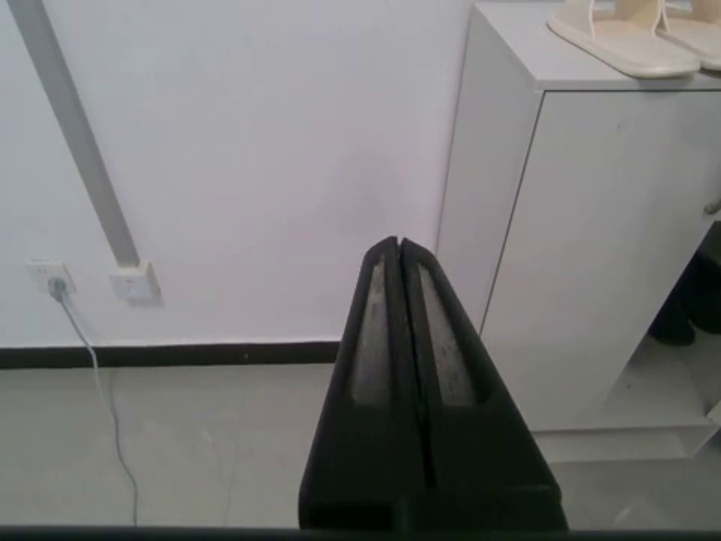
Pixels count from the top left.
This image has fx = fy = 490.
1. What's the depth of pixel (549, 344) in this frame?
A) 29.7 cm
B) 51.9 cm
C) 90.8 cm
B) 51.9 cm
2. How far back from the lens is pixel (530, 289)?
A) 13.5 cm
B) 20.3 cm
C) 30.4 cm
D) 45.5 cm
D) 45.5 cm
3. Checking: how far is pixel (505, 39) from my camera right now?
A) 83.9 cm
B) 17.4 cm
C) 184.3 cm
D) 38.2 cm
D) 38.2 cm
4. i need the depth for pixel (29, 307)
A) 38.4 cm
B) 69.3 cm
B) 69.3 cm
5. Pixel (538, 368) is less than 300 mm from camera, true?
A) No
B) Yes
A) No
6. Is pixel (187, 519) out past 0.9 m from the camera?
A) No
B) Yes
A) No
